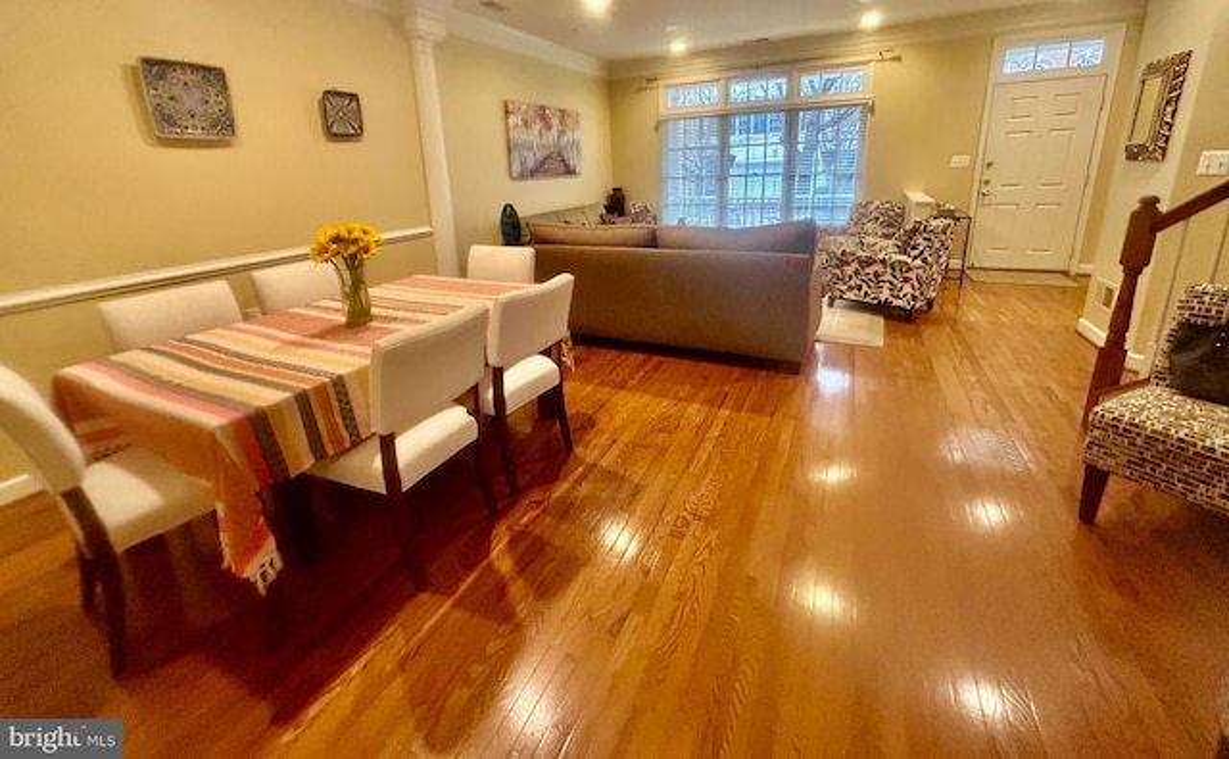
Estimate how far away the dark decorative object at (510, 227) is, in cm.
509.4
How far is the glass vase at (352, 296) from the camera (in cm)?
206.2
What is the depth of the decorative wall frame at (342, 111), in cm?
355.7
